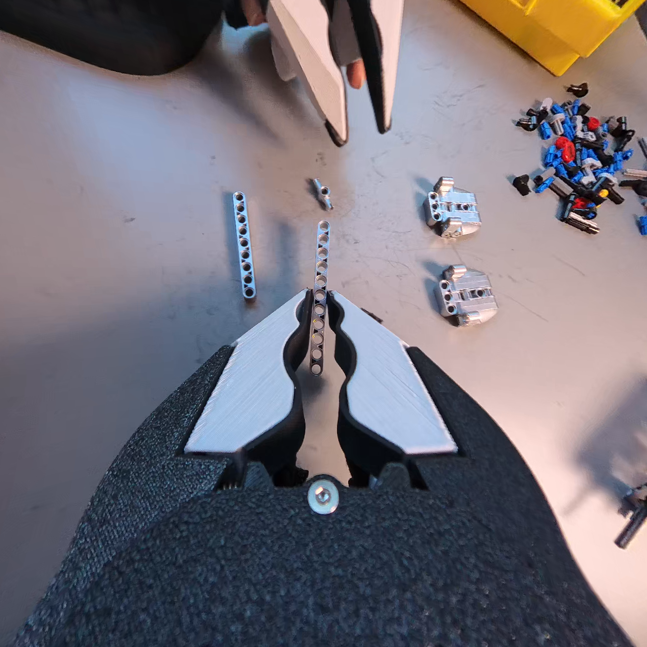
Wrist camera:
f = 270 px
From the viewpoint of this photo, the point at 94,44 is 17.8 centimetres away.
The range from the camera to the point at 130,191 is 17.1 centimetres.
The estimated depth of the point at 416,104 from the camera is 22.2 centimetres.
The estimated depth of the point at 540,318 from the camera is 19.1 centimetres.
